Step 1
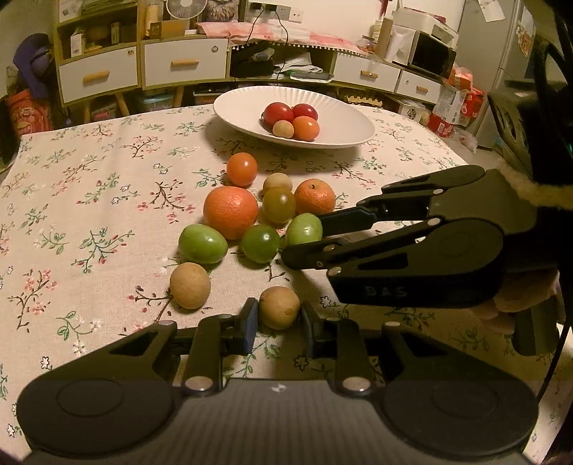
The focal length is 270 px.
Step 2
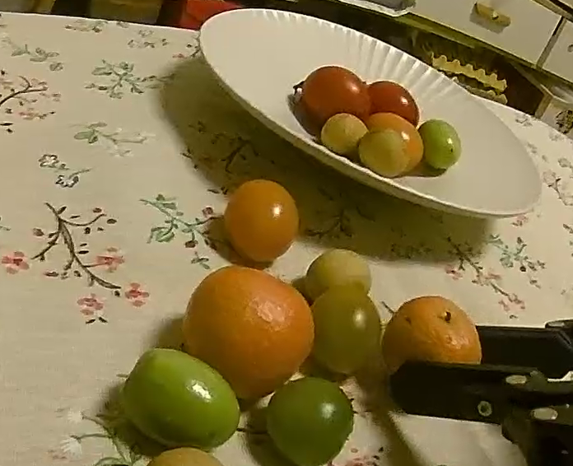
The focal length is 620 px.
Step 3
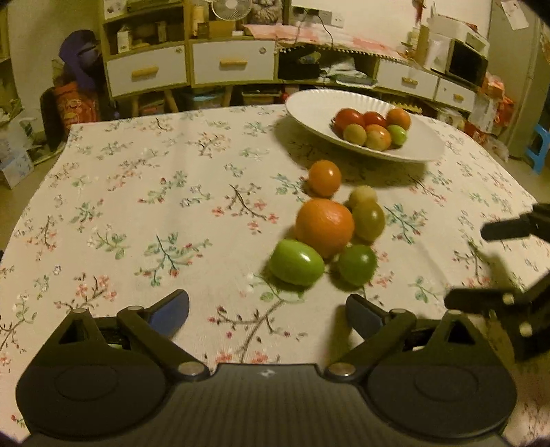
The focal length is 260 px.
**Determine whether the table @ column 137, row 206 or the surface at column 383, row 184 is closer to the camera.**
table @ column 137, row 206

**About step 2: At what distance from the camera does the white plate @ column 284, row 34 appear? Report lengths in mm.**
384

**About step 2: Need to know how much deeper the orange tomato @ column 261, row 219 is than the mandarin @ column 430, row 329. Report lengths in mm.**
38

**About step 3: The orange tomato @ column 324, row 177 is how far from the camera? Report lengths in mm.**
214

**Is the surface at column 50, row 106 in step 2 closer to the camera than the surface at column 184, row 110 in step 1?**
Yes.

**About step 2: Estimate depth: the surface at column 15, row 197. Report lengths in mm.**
224

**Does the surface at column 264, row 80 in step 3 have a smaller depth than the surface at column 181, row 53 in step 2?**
No.

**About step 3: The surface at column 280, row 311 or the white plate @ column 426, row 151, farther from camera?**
white plate @ column 426, row 151

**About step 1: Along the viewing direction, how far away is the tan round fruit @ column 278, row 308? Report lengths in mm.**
143

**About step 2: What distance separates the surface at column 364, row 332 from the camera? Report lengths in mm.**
213

